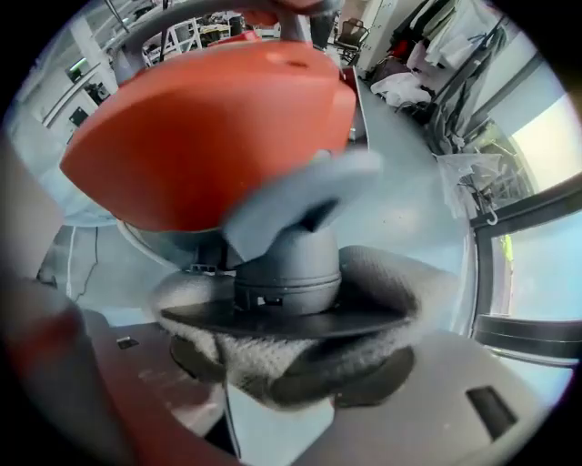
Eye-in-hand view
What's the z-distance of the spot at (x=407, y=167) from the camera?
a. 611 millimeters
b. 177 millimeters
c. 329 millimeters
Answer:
a.
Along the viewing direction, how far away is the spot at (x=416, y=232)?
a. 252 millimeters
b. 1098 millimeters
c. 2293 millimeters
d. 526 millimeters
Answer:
d.
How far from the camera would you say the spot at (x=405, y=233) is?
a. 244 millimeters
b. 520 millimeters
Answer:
b.
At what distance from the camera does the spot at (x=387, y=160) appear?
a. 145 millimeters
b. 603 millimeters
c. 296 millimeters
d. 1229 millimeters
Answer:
b.
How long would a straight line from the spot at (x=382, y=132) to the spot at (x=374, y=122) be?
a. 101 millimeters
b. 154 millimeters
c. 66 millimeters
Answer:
a.
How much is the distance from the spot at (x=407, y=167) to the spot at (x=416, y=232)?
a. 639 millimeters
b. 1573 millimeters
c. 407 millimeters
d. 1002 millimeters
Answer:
c.
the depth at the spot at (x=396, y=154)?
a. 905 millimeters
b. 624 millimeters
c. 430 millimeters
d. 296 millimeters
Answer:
b.
